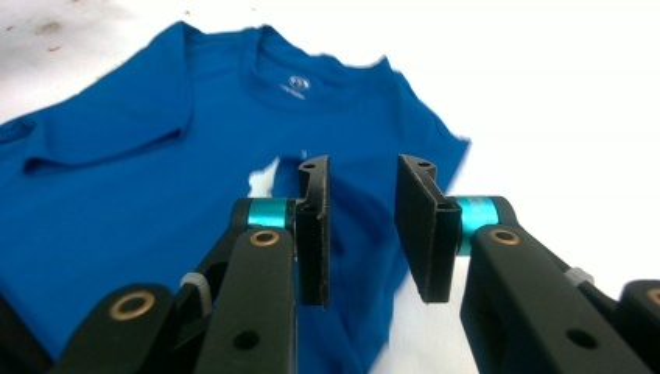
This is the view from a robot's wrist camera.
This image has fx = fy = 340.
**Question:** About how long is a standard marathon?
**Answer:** A standard marathon is about 42.2 kilometres, or 26.2 miles, long.

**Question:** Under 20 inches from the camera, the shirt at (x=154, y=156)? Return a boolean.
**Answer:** True

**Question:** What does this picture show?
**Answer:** A black robotic gripper with its two jaws open is positioned over a blue short-sleeved T-shirt lying on a white surface.

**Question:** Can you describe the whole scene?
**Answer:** A blue T-shirt is spread out on a white surface, with its neckline towards the top of the picture and some folds in the fabric. In the foreground, a black two-jawed gripper with teal parts and brass-coloured rings reaches in from the bottom. A few small dark or reddish marks can be seen on the white surface at the upper left.

